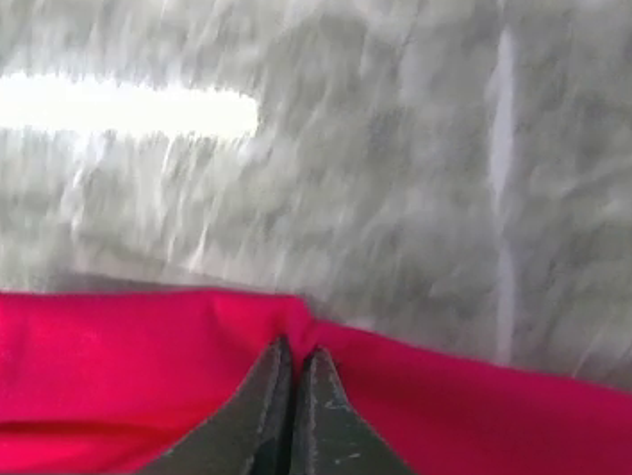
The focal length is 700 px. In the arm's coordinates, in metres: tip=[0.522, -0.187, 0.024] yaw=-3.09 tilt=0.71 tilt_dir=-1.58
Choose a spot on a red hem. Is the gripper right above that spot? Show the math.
Red hem: at (511, 416)
Spot straight below the gripper: (301, 353)
Error right in the image ≈ 0.046 m
Error up in the image ≈ -0.012 m
Image right, in the arm's axes = (cos(yaw), sin(yaw)) = (cos(-3.09), sin(-3.09)) = (-0.999, -0.052)
Image up, in the arm's axes = (-sin(yaw), cos(yaw)) = (0.052, -0.999)
Move = error right × image right + error up × image up = 0.046 × (-0.999, -0.052) + (-0.012) × (0.052, -0.999) = (-0.047, 0.010) m
New position = tip + move = (0.522, -0.187) + (-0.047, 0.010) = (0.475, -0.177) m
Length of the move = √((-0.047)² + 0.010²) = 0.048 m
Lined up (within 0.02 m)? 0.048 ≥ 0.02, so no
